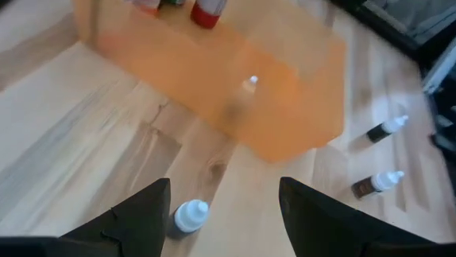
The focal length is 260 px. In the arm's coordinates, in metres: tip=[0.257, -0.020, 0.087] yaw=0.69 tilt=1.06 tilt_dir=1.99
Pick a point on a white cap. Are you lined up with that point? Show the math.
White cap: at (191, 213)
Going straight down, the gripper lands at: (162, 246)
Offset right in the image ≈ 0.003 m
Offset up in the image ≈ 0.009 m
Image right, in the arm's axes = (cos(yaw), sin(yaw)) = (cos(0.69), sin(0.69)) = (0.771, 0.637)
Image up, in the arm's axes = (-sin(yaw), cos(yaw)) = (-0.637, 0.771)
Move = offset right × image right + offset up × image up = 0.003 × (0.771, 0.637) + 0.009 × (-0.637, 0.771) = (-0.003, 0.009) m
Target = tip + move = (0.257, -0.020) + (-0.003, 0.009) = (0.254, -0.011) m
Distance to move = √((-0.003)² + 0.009²) = 0.009 m
Lined up (within 0.02 m)? 0.009 < 0.02, so yes
